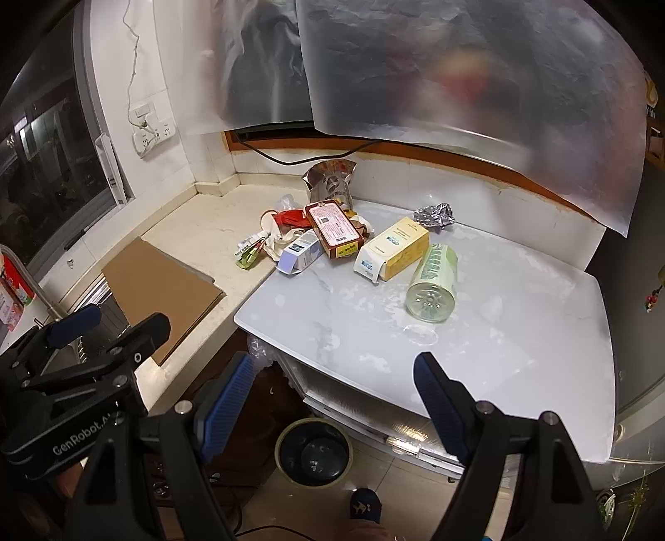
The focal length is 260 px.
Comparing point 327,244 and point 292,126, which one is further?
point 292,126

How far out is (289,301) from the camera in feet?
1.232

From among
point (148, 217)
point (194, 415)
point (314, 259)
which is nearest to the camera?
point (194, 415)

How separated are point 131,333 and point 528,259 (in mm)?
559

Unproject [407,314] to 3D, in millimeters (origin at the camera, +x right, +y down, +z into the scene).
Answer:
(101, 40, 337)

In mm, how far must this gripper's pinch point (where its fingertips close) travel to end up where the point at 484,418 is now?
81

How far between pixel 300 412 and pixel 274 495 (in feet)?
1.271

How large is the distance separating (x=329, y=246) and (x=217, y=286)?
0.685 feet

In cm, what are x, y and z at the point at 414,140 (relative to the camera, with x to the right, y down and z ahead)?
(12.9, -23.0, 34.3)

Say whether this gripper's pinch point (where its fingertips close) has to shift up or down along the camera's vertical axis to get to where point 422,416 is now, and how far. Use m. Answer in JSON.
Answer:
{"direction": "down", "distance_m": 0.109}

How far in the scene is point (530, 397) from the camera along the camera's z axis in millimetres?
224

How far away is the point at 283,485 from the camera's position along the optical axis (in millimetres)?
729

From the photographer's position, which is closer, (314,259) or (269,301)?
(269,301)

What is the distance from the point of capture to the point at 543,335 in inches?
10.87

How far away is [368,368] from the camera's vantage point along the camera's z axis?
0.952 feet

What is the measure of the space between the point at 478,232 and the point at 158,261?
0.701 m

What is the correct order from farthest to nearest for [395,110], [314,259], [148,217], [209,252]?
[148,217] → [209,252] → [314,259] → [395,110]

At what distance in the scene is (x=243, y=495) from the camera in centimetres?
59.7

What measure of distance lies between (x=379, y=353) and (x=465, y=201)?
34.8 centimetres

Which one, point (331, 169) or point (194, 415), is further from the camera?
point (331, 169)

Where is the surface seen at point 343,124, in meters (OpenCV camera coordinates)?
(0.017, -0.265, 0.357)

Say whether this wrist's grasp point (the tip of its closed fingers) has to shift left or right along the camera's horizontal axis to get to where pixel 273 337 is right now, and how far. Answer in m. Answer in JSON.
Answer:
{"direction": "left", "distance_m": 0.083}

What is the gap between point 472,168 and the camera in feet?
1.248

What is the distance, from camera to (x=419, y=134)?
1.098 ft

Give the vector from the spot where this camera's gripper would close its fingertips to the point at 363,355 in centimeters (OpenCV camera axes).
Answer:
(3.6, 4.9, 17.4)

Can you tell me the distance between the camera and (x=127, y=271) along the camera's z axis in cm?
47.8

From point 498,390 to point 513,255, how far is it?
279 mm
